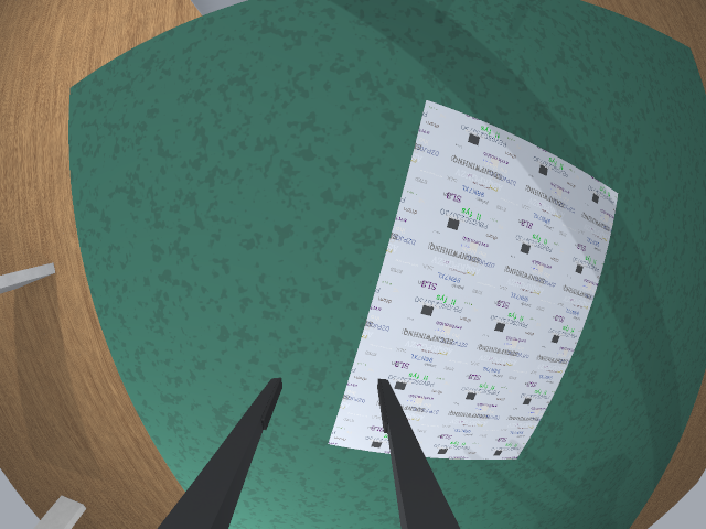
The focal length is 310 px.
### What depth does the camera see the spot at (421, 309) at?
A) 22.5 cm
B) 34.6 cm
A)

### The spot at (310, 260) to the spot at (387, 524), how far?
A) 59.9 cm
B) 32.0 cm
B)

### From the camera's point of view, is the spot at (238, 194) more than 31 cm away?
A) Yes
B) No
B)

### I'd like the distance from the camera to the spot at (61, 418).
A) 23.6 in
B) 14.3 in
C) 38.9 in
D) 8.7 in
C)

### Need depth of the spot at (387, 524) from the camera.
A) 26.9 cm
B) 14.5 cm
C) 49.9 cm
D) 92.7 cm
A)

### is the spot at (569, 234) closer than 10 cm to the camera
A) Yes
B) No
B)

